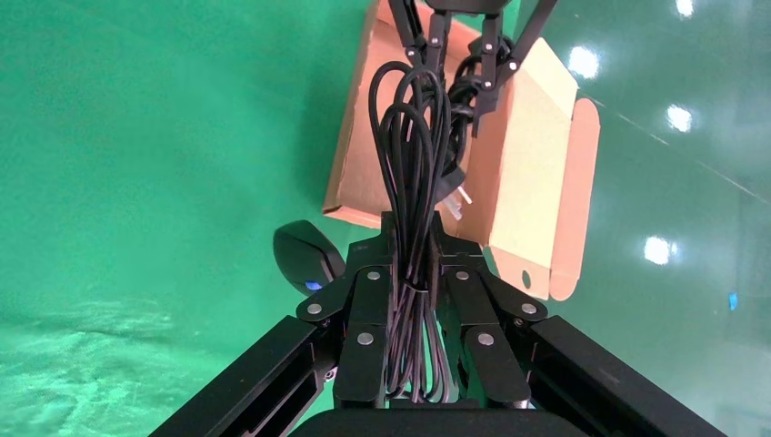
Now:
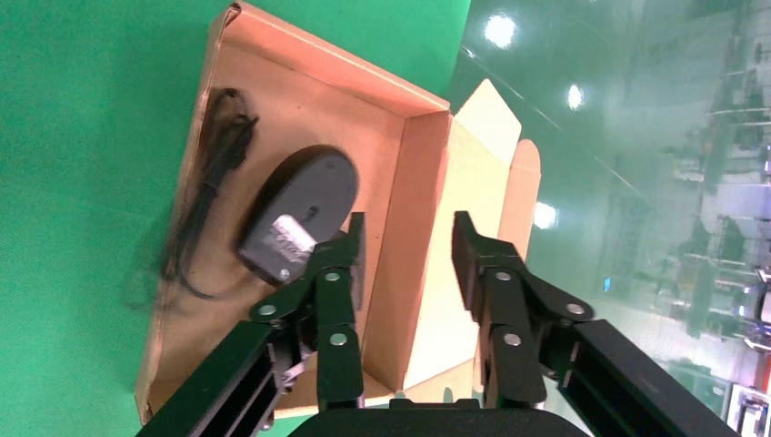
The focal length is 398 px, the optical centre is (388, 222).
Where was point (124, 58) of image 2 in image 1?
[324, 30]
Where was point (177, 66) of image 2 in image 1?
[348, 34]
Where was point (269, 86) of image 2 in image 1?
[394, 46]
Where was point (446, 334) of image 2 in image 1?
[522, 230]
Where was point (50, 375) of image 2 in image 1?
[288, 190]
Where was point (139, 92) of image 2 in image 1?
[330, 47]
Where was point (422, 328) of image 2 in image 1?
[501, 219]
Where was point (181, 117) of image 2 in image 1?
[349, 61]
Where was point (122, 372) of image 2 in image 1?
[319, 198]
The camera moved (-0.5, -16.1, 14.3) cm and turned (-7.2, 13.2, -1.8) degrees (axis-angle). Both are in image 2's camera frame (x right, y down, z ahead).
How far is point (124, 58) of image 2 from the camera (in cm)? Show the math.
Match in image 1: (324, 30)
Lens distortion: small
Corrected for the turn = (324, 30) rotated by (7.2, -13.2, 1.8) degrees = (223, -56)
Parallax in y = -56 − 58 = -114 px
Pixels from centre = -56 − 222 = -278 px
Depth = (focal length × move down − pixels from centre × move ahead) ÷ parallax = (398 × (-16.1) − (-278) × 14.3) ÷ (-114) = (-6407.8 − (-3975.4)) ÷ (-114) = -2432.4 ÷ (-114) = 21.3 cm
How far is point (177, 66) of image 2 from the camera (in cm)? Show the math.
Match in image 1: (348, 34)
Lens distortion: small
Corrected for the turn = (348, 34) rotated by (7.2, -13.2, 1.8) degrees = (252, -47)
Parallax in y = -47 − 66 = -113 px
Pixels from centre = -47 − 222 = -269 px
Depth = (focal length × move down − pixels from centre × move ahead) ÷ parallax = (398 × (-16.1) − (-269) × 14.3) ÷ (-113) = (-6407.8 − (-3846.7)) ÷ (-113) = -2561.1 ÷ (-113) = 22.7 cm
